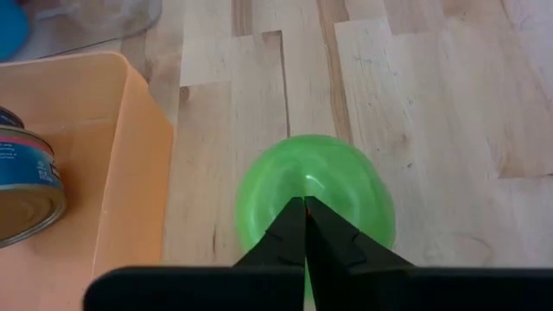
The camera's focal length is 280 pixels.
Would rotating the camera to the left push the tin at (31, 187) further from the centre of view?
(1) no
(2) yes
1
If this photo were rotated 90 degrees counterclockwise, would the tin at (31, 187) end up nearer the top or bottom?
(1) top
(2) bottom
2
